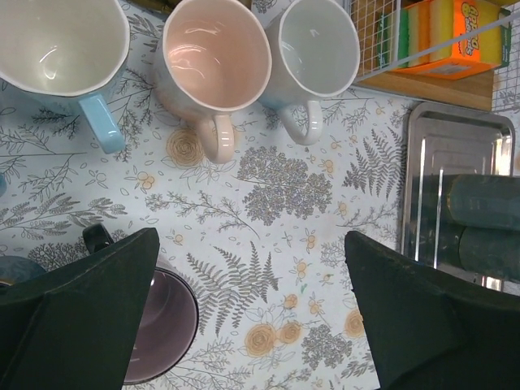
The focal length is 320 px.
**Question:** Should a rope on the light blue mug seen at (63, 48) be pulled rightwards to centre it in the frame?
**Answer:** yes

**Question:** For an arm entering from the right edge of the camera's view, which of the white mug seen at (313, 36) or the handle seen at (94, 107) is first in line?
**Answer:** the white mug

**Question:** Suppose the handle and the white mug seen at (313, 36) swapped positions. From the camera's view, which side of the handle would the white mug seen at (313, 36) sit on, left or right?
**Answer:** left

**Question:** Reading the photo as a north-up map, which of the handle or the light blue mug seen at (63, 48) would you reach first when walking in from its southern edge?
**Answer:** the handle

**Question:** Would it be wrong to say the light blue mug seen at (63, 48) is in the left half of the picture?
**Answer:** no

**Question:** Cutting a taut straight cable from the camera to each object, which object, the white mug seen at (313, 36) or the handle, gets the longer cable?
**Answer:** the white mug

